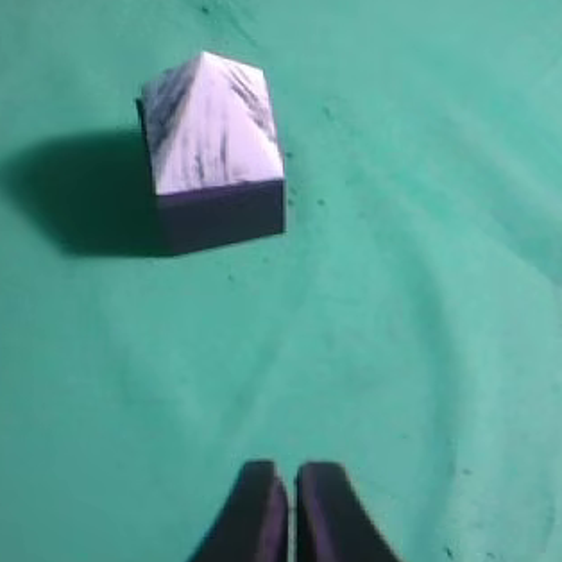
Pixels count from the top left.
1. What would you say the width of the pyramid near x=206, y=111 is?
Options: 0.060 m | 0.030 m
0.060 m
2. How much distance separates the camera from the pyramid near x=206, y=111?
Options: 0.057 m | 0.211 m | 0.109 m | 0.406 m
0.406 m
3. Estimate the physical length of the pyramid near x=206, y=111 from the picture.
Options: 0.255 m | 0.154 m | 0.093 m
0.093 m
